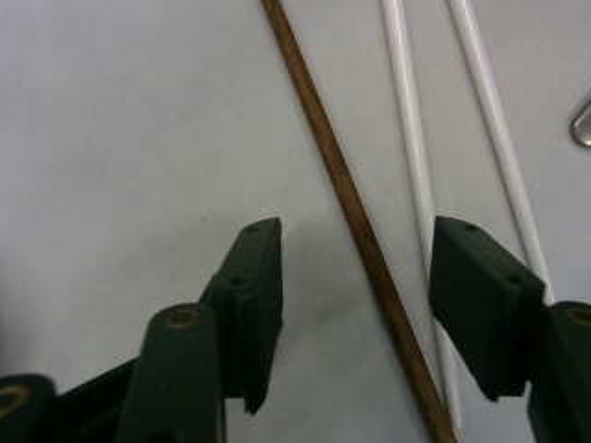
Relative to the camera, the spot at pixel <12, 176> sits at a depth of 119 mm.
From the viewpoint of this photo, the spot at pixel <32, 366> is 116 mm away.
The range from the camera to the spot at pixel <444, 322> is 88 mm.
